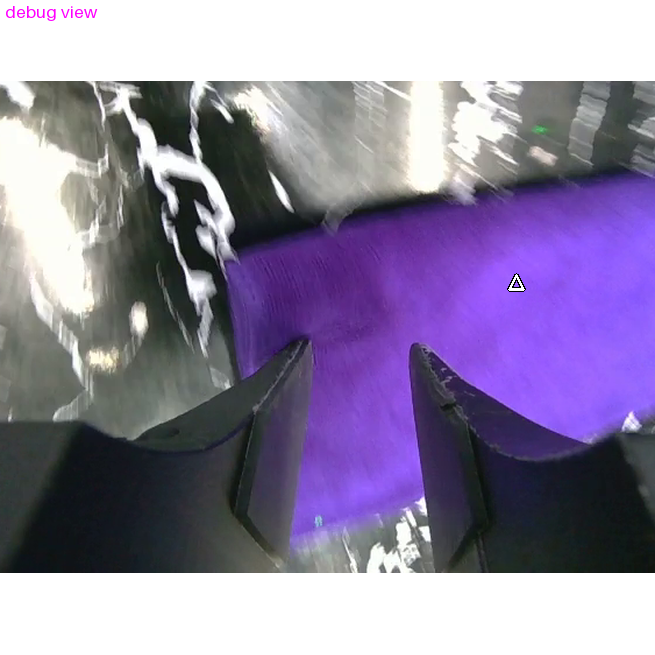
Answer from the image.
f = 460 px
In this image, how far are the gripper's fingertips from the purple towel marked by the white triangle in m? About 0.069 m.
